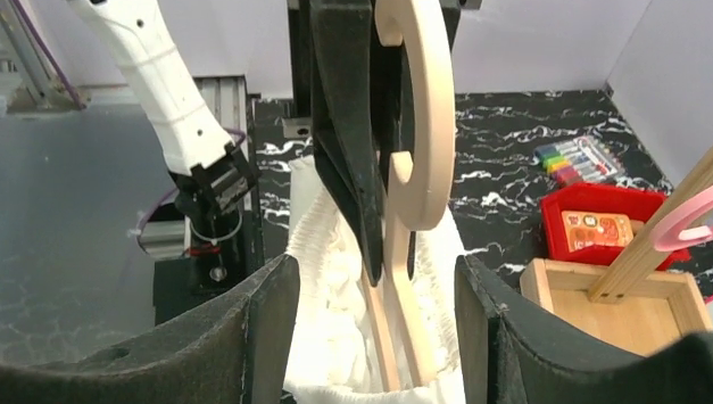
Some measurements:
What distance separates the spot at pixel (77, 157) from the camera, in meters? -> Depth: 0.756 m.
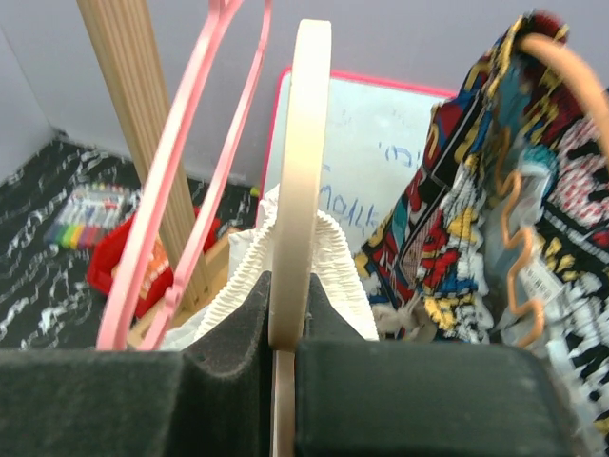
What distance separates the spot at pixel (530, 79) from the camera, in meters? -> Depth: 0.272 m.
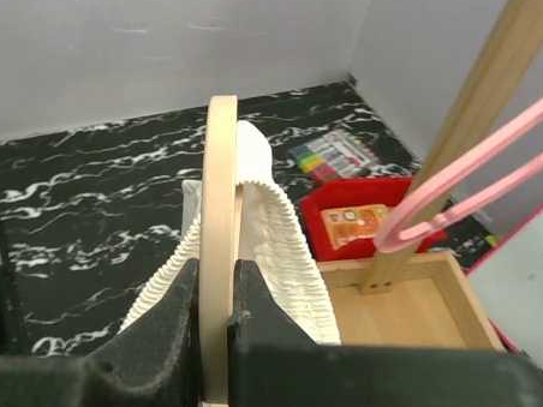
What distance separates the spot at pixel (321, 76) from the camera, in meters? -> Depth: 1.103 m.
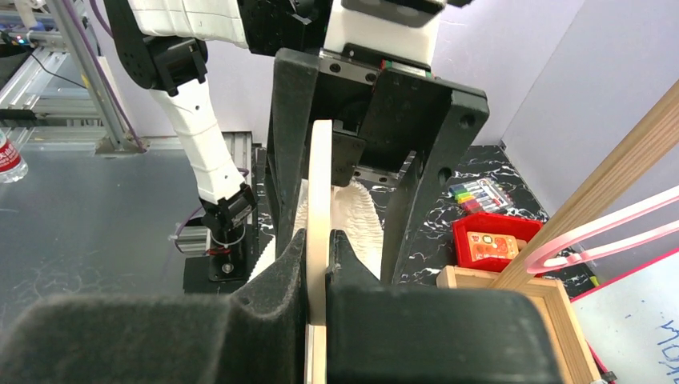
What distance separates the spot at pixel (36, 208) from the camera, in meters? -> Depth: 0.681 m.
